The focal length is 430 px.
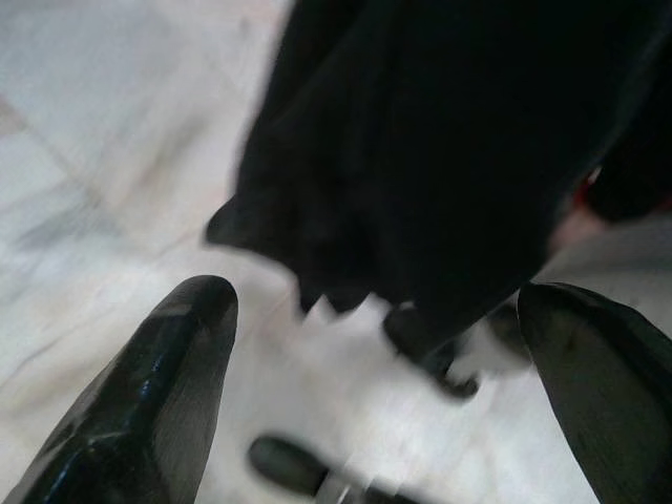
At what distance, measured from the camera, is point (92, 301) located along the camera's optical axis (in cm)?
59.9

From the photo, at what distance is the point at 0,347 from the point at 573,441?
687mm

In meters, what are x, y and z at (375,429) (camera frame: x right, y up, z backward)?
(0.052, -0.262, -0.633)

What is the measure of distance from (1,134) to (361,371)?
2.140 feet

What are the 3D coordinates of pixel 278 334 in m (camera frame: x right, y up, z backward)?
(-0.093, -0.123, -0.647)

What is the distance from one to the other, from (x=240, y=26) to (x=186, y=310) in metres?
0.894

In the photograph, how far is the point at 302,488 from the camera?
56.4 centimetres

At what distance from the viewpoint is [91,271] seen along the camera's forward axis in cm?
61.1

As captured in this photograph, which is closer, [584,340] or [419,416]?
[584,340]

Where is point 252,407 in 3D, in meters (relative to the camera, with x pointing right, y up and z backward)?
(-0.124, -0.219, -0.604)

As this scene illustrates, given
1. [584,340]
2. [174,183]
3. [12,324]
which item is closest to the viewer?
[584,340]

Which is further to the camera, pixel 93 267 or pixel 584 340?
pixel 93 267

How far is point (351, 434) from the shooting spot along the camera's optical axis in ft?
2.046

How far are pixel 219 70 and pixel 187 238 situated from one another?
0.342m

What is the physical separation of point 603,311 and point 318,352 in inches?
23.48

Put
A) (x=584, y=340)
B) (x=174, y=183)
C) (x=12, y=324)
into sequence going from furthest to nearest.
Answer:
(x=174, y=183)
(x=12, y=324)
(x=584, y=340)

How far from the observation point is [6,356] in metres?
0.555

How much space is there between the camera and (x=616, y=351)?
0.070 metres

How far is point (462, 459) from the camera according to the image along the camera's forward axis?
649mm

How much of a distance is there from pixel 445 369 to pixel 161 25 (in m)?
0.794

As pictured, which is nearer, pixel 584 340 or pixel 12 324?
pixel 584 340

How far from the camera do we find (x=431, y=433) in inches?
25.52

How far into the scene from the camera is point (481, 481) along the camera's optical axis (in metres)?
0.647
